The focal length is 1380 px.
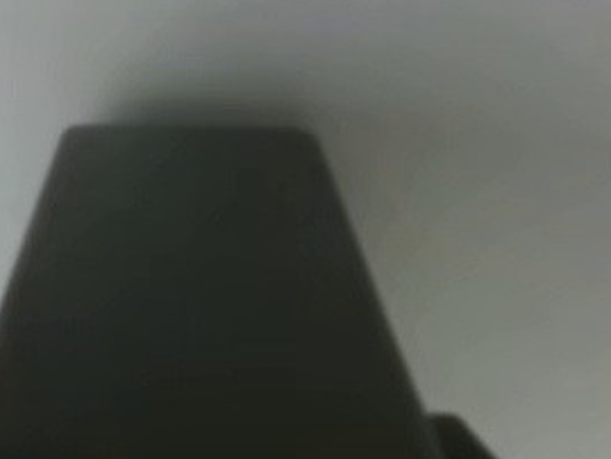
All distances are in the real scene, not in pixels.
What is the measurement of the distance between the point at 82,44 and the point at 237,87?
0.070ft

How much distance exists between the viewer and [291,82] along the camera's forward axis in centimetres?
18.3

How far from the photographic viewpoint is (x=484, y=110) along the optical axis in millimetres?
183

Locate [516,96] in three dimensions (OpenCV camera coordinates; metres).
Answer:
(0.027, -0.017, 0.183)

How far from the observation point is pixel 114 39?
0.595 ft

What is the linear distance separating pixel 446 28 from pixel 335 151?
0.022 m

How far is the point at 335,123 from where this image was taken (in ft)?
0.605

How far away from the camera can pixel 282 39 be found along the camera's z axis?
18.1 cm

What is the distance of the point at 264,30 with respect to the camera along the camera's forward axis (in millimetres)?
181

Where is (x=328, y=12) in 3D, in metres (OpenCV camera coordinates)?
(0.003, -0.028, 0.180)

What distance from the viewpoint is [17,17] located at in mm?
181

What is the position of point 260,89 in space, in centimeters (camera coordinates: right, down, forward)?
(-0.6, -1.9, 18.3)

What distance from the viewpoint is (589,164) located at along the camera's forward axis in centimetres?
18.5

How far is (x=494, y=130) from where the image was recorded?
18.4 cm
